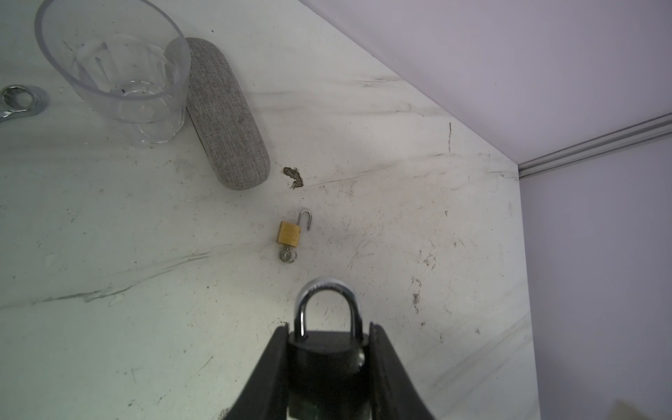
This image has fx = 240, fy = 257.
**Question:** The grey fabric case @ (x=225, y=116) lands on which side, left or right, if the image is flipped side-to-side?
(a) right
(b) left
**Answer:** a

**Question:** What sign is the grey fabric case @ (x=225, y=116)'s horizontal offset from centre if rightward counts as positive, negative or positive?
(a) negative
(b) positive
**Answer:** a

